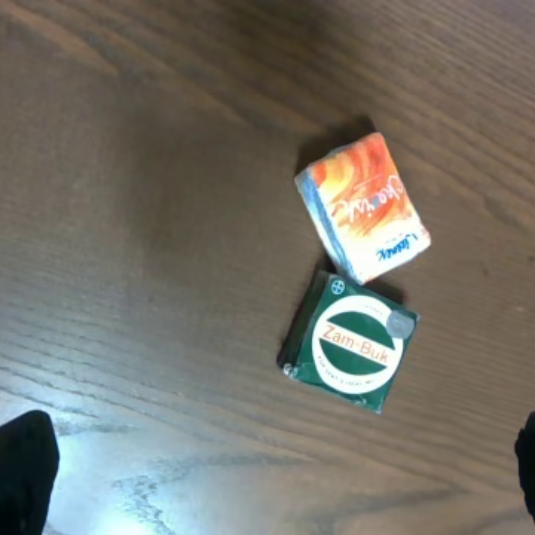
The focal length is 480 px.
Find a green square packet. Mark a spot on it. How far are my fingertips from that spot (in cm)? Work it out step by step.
Where the fingertips would meet: pixel (278, 439), depth: about 9.5 cm
Green square packet: pixel (354, 329), depth: about 26.9 cm
Forward = object depth - fingertip depth = 26.9 - 9.5 = 17.4 cm
Right of the fingertips: about 4.1 cm
Down from the fingertips: about 0.0 cm
Straight-line distance = sqrt(forward^2 + right^2 + down^2) = sqrt(17.4^2 + 4.1^2 + 0.0^2) = 17.9 cm
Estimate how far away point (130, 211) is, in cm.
25.9
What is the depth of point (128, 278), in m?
0.26
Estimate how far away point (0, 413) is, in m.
0.24
